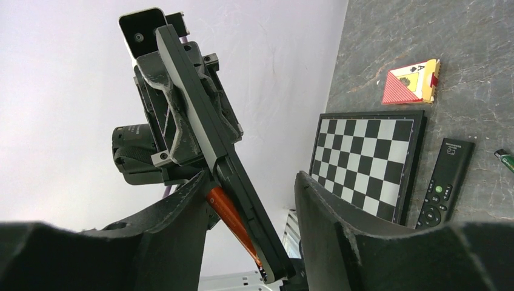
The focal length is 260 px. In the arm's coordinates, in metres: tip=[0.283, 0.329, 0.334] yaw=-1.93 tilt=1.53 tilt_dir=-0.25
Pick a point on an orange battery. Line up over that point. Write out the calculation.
Orange battery: at (220, 202)
Spot straight below the gripper: right of the picture
Gap right in the picture: about 0.013 m (measured parallel to the ground, though from here the point appears left of the landing spot)
Gap up in the picture: about -0.024 m
Picture right, in the arm's axes = (cos(yaw), sin(yaw)) = (cos(-1.93), sin(-1.93)) = (-0.352, -0.936)
Picture up, in the arm's axes = (-sin(yaw), cos(yaw)) = (0.936, -0.352)
Move = gap right * picture right + gap up * picture up = 0.013 * (-0.352, -0.936) + (-0.024) * (0.936, -0.352) = (-0.027, -0.004) m
Target = tip + move = (0.283, 0.329) + (-0.027, -0.004) = (0.256, 0.325) m
Distance to move = sqrt((-0.027)^2 + (-0.004)^2) = 0.027 m
Lined up already (within 0.02 m)? 0.027 >= 0.02, so no
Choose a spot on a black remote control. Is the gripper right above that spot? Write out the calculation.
Black remote control: at (456, 151)
Spot straight below the gripper: right of the picture
Gap right in the picture: about -0.063 m
Gap up in the picture: about 0.115 m
Picture right, in the arm's axes = (cos(yaw), sin(yaw)) = (cos(-1.93), sin(-1.93)) = (-0.352, -0.936)
Picture up, in the arm's axes = (-sin(yaw), cos(yaw)) = (0.936, -0.352)
Move = gap right * picture right + gap up * picture up = -0.063 * (-0.352, -0.936) + 0.115 * (0.936, -0.352) = (0.130, 0.018) m
Target = tip + move = (0.283, 0.329) + (0.130, 0.018) = (0.413, 0.347) m
Distance to move = sqrt(0.130^2 + 0.018^2) = 0.131 m
Lined up (within 0.02 m)? 0.131 >= 0.02, so no
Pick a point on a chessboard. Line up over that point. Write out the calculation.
Chessboard: at (368, 142)
Spot straight below the gripper: right of the picture
Gap right in the picture: about -0.194 m
Gap up in the picture: about 0.210 m
Picture right, in the arm's axes = (cos(yaw), sin(yaw)) = (cos(-1.93), sin(-1.93)) = (-0.352, -0.936)
Picture up, in the arm's axes = (-sin(yaw), cos(yaw)) = (0.936, -0.352)
Move = gap right * picture right + gap up * picture up = -0.194 * (-0.352, -0.936) + 0.210 * (0.936, -0.352) = (0.265, 0.108) m
Target = tip + move = (0.283, 0.329) + (0.265, 0.108) = (0.548, 0.437) m
Distance to move = sqrt(0.265^2 + 0.108^2) = 0.286 m
Lined up already (within 0.02 m)? 0.286 >= 0.02, so no
